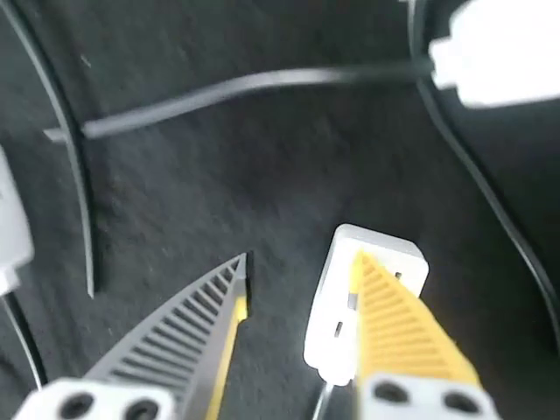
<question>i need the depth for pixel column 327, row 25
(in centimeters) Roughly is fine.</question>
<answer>I'd say 12 cm.</answer>
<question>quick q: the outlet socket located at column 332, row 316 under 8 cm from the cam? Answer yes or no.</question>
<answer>no</answer>
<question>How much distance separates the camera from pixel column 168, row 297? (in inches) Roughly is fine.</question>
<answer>Depth: 6 in.</answer>
